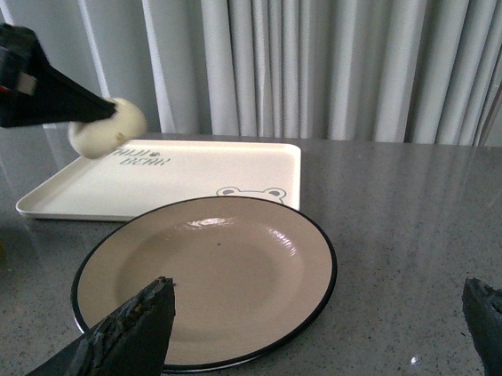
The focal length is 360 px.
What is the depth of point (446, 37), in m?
0.591
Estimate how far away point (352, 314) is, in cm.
31.7
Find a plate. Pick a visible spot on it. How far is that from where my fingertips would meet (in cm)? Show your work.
Where the fingertips would meet: pixel (310, 288), depth ≈ 10.0 cm
Plate: pixel (250, 262), depth ≈ 34.4 cm
Ahead = object depth - fingertip depth = 34.4 - 10.0 = 24.4 cm
Right of the fingertips ≈ -4.0 cm
Down from the fingertips ≈ 3.0 cm
Distance = sqrt(ahead^2 + right^2 + down^2) = sqrt(24.4^2 + (-4.0)^2 + 3.0^2) = 24.9 cm
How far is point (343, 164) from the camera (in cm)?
61.0
